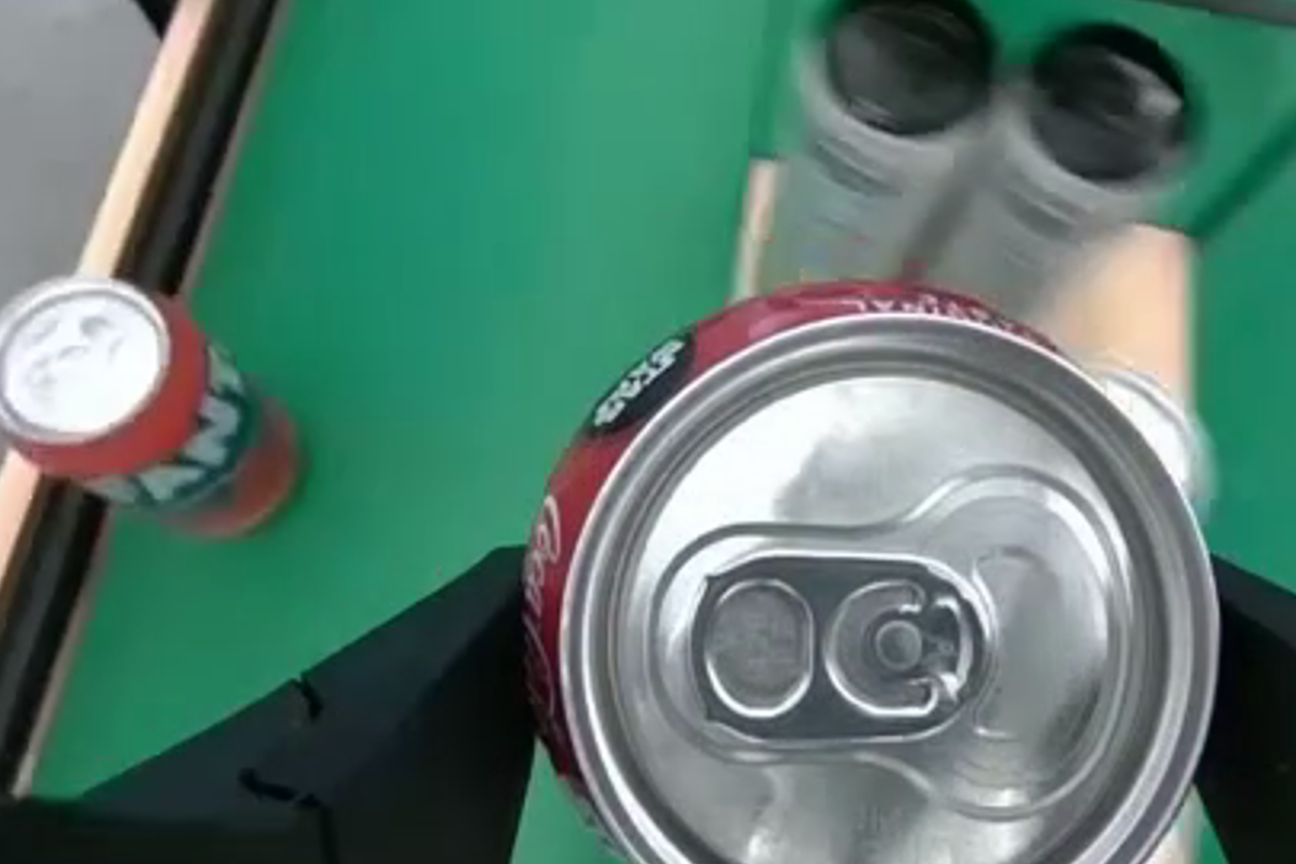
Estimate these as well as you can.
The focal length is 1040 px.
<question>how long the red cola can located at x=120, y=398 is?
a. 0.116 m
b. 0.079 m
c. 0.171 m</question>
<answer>a</answer>
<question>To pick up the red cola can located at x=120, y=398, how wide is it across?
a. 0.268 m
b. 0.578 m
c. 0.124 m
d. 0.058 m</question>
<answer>d</answer>
